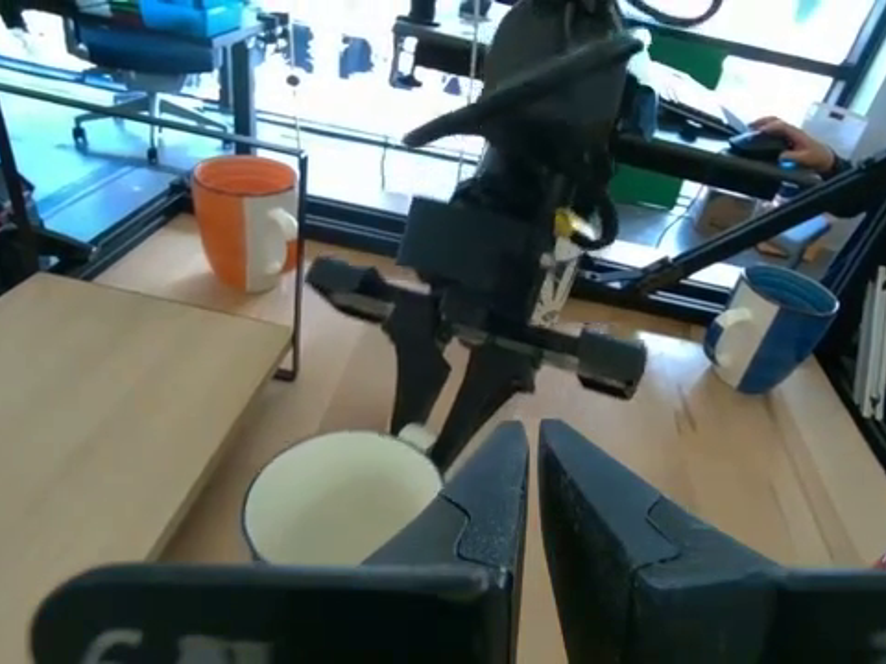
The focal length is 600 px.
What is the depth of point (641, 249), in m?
0.763
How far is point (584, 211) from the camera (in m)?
0.312
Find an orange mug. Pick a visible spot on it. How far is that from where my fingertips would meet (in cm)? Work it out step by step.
Where the fingertips would meet: pixel (528, 442), depth ≈ 11.0 cm
Orange mug: pixel (242, 185), depth ≈ 50.6 cm
Ahead = object depth − fingertip depth = 50.6 − 11.0 = 39.6 cm
Right of the fingertips ≈ -20.5 cm
Down from the fingertips ≈ -14.9 cm
Total distance = √(ahead² + right² + down²) = √(39.6² + (-20.5)² + (-14.9)²) = 47.0 cm
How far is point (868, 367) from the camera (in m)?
0.591
